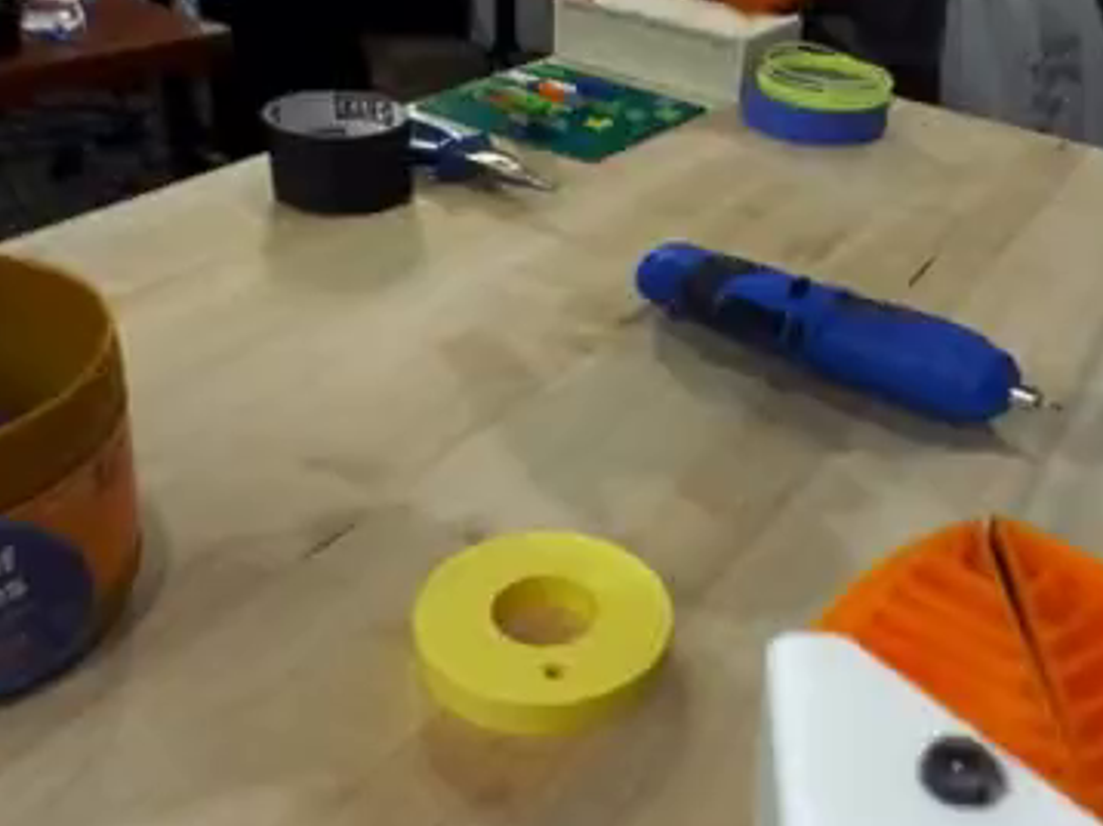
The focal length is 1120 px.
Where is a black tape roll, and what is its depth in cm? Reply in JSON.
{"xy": [337, 130], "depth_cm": 66.3}
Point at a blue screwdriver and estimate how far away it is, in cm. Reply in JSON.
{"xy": [879, 346], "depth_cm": 53.4}
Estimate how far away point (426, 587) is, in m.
0.39
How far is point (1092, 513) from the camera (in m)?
0.50
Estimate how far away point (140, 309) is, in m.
0.56
